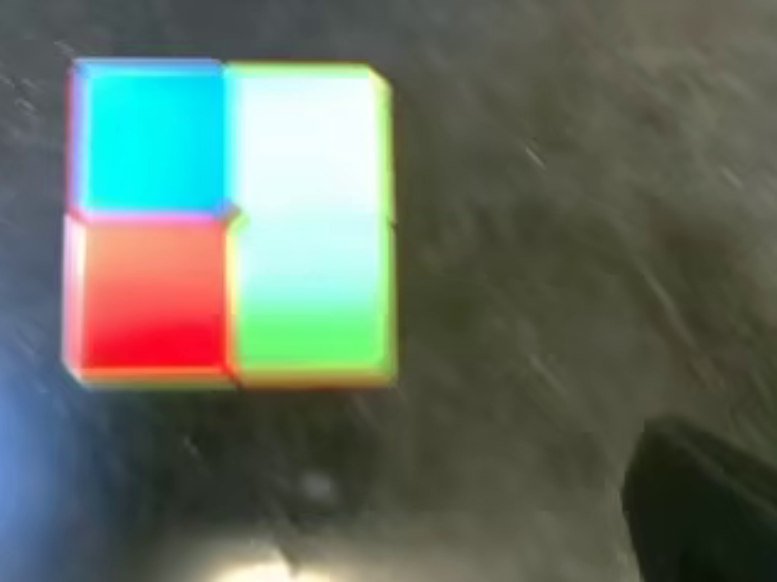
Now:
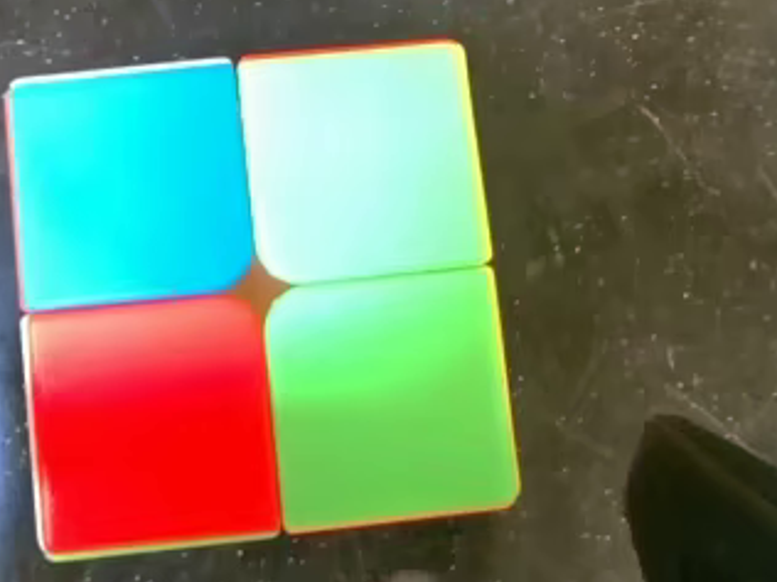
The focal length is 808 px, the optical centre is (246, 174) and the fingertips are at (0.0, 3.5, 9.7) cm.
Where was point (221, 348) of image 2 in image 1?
[201, 251]
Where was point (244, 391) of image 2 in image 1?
[214, 279]
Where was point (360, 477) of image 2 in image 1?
[287, 346]
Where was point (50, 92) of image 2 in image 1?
[106, 68]
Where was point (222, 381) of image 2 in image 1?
[200, 271]
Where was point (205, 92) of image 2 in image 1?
[206, 81]
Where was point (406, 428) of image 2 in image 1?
[321, 317]
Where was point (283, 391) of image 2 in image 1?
[241, 285]
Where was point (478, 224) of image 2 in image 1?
[382, 192]
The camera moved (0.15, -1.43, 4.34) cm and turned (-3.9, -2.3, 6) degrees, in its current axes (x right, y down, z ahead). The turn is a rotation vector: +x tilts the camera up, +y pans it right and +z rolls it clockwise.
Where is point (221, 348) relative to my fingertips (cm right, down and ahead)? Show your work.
In image 1: (201, 251)
Lens distortion: small
Without the rotation = (201, 251) rotated by (3.9, 2.3, -6) degrees = (239, 198)
Parallax in y = 198 - 348 = -150 px
Pixels from centre = 198 - 174 = 24 px
Depth = (focal length * move down - pixels from centre * move ahead) / parallax = (808 * (-1.43) - 24 * 4.34) / (-150) = (-1155.44 - 104.16) / (-150) = -1259.6 / (-150) = 8.4 cm
Right of the camera = (x - centre x) * depth / focal length = (221 - 246) * 8.4 / 808 = -0.3 cm
Down from the camera = (y - centre y) * depth / focal length = (348 - 174) * 8.4 / 808 = 1.8 cm
Offset = (right, down, depth) - fingertips = (-0.3, 1.8, 8.4) - (0.0, 3.5, 9.7) = (-0.3, -1.7, -1.3) cm
Between the fingers? no
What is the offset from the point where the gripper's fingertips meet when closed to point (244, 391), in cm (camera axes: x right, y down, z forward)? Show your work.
In image 1: (214, 279)
Lens distortion: small
Without the rotation = (214, 279) rotated by (3.9, 2.3, -6) degrees = (255, 225)
Parallax in y = 225 - 391 = -166 px
Pixels from centre = 225 - 174 = 51 px
Depth = (focal length * move down - pixels from centre * move ahead) / parallax = (808 * (-1.43) - 51 * 4.34) / (-166) = (-1155.44 - 221.34) / (-166) = -1376.78 / (-166) = 8.3 cm
Right of the camera = (x - centre x) * depth / focal length = (244 - 246) * 8.3 / 808 = 0.0 cm
Down from the camera = (y - centre y) * depth / focal length = (391 - 174) * 8.3 / 808 = 2.2 cm
Offset = (right, down, depth) - fingertips = (0.0, 2.2, 8.3) - (0.0, 3.5, 9.7) = (0.0, -1.3, -1.4) cm
Between the fingers? maybe
